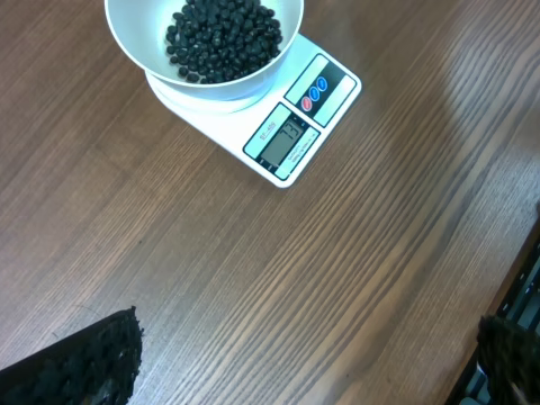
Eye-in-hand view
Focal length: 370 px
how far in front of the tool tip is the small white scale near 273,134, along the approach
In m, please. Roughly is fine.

0.30 m

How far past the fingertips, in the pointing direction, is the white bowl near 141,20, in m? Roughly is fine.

0.31 m

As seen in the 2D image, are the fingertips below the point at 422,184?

yes

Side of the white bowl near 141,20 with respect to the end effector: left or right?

left

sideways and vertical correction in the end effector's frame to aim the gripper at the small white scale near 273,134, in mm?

left 46 mm / down 30 mm

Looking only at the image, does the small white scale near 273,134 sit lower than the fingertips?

no

